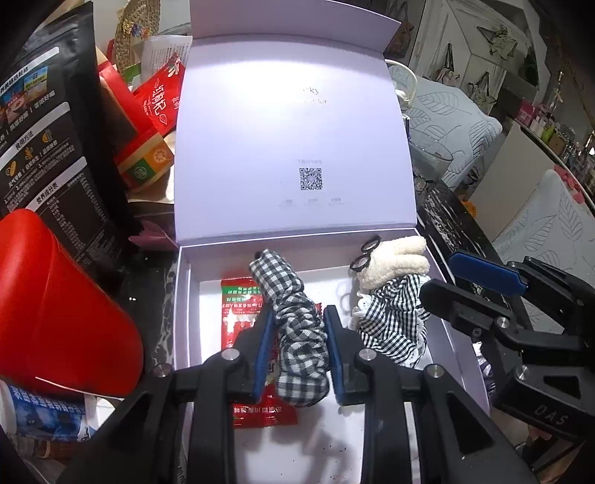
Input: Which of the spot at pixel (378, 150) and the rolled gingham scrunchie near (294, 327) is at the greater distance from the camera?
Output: The spot at pixel (378, 150)
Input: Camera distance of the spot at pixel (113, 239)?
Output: 16.6 cm
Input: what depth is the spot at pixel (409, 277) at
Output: 16.1 cm
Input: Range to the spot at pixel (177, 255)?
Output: 22.4 cm
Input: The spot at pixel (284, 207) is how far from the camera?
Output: 17.8 cm
